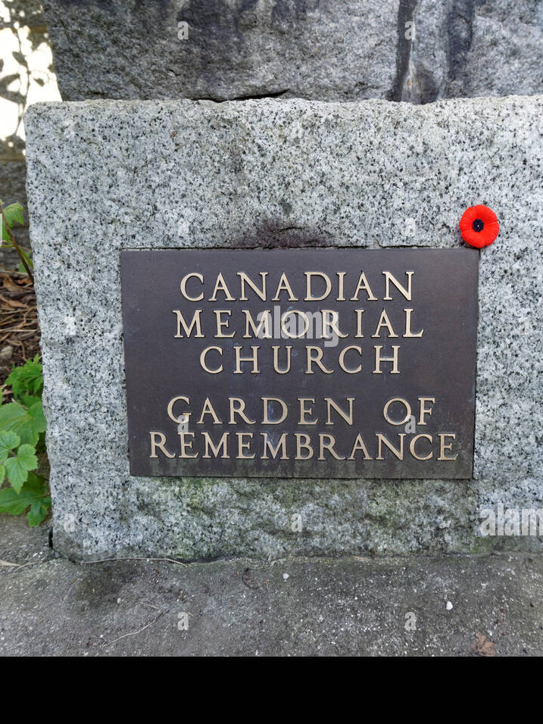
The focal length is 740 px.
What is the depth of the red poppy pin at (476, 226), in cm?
76.1
